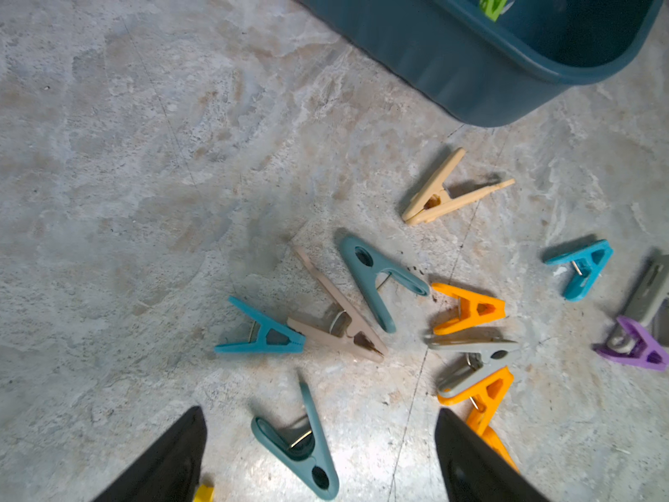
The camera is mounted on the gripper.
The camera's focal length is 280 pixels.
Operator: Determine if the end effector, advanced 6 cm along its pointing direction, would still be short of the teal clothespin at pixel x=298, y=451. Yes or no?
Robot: No
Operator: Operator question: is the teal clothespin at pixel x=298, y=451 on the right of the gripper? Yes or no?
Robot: No
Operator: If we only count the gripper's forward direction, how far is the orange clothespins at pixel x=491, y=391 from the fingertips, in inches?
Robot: It's 2.2 in.
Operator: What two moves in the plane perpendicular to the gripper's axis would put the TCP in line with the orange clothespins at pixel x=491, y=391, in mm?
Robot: Go 105 mm right and 59 mm down.
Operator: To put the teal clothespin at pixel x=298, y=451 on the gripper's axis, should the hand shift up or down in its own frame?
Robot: Go down.
